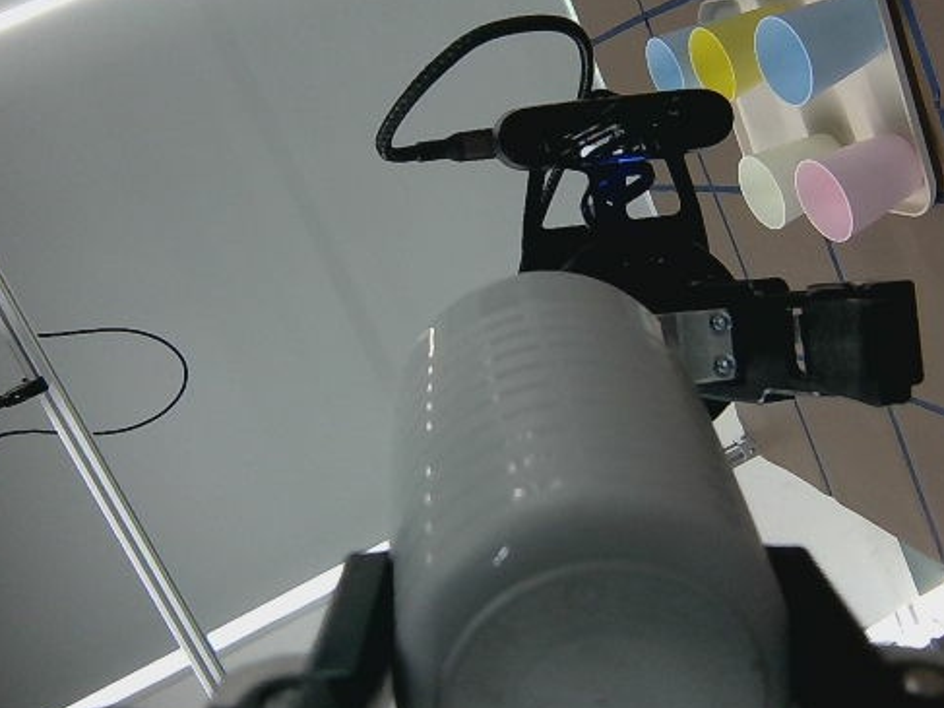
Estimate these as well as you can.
Is the light-blue cup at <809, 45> over 0.027 m across? (Y/N)

Y

camera frame: the location of the light-blue cup at <809, 45> relative to the tray at <869, 103>, as left/right, up/down, forward/back distances? Roughly is fine.

Left by 0.09 m; up by 0.03 m; back by 0.10 m

